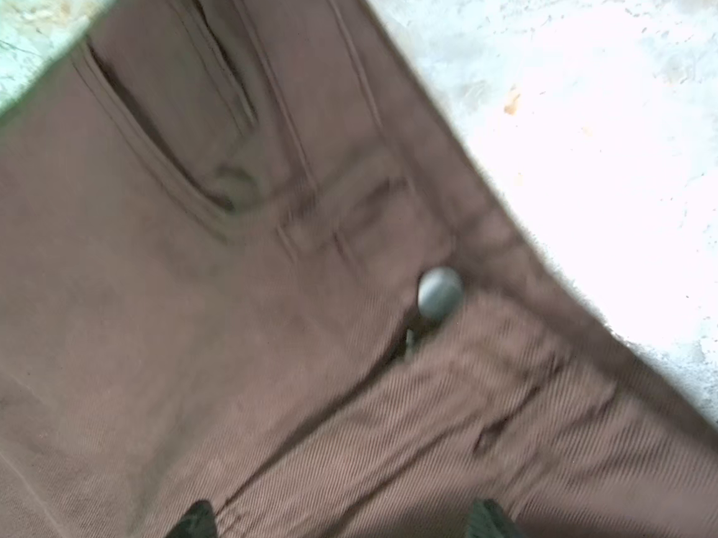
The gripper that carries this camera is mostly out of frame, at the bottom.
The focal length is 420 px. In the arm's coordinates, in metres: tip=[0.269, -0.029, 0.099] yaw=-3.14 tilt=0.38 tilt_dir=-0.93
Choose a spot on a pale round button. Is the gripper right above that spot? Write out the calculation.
Pale round button: at (442, 291)
Where the gripper would land: (379, 389)
Gap right in the image ≈ 0.023 m
Gap up in the image ≈ 0.036 m
Image right, in the arm's axes = (cos(yaw), sin(yaw)) = (cos(-3.14), sin(-3.14)) = (-1.000, -0.002)
Image up, in the arm's axes = (-sin(yaw), cos(yaw)) = (0.002, -1.000)
Move = gap right × image right + gap up × image up = 0.023 × (-1.000, -0.002) + 0.036 × (0.002, -1.000) = (-0.023, -0.036) m
Target = tip + move = (0.269, -0.029) + (-0.023, -0.036) = (0.246, -0.065) m
Distance to move = √((-0.023)² + (-0.036)²) = 0.043 m
Lined up (within 0.02 m)? 0.043 ≥ 0.02, so no
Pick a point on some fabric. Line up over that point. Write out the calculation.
Fabric: at (123, 338)
Where the gripper would land: (379, 389)
Gap right in the image ≈ -0.117 m
Gap up in the image ≈ 0.012 m
Image right, in the arm's axes = (cos(yaw), sin(yaw)) = (cos(-3.14), sin(-3.14)) = (-1.000, -0.002)
Image up, in the arm's axes = (-sin(yaw), cos(yaw)) = (0.002, -1.000)
Move = gap right × image right + gap up × image up = -0.117 × (-1.000, -0.002) + 0.012 × (0.002, -1.000) = (0.117, -0.012) m
Target = tip + move = (0.269, -0.029) + (0.117, -0.012) = (0.386, -0.041) m
Distance to move = √(0.117² + (-0.012)²) = 0.118 m
Already lined up (within 0.02 m)? 0.118 ≥ 0.02, so no
